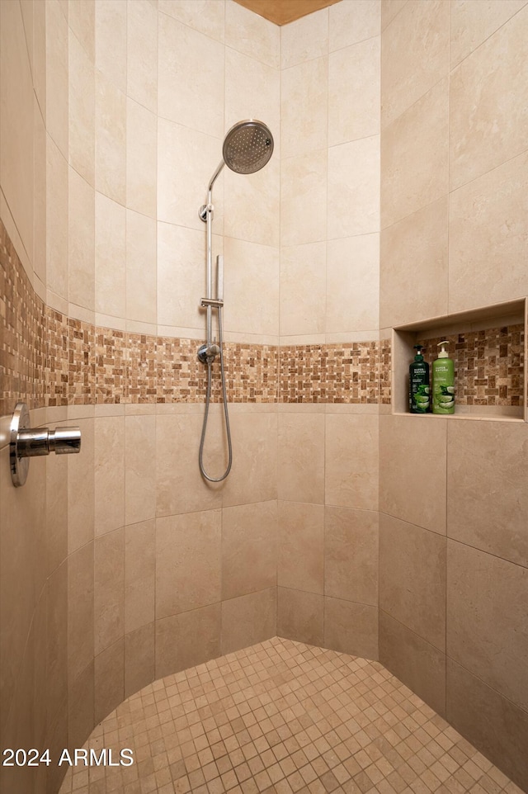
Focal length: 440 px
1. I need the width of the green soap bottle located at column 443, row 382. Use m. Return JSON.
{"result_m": 0.06}
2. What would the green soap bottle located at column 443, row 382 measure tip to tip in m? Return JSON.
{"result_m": 0.20}
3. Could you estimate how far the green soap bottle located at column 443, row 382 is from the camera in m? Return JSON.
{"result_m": 1.23}
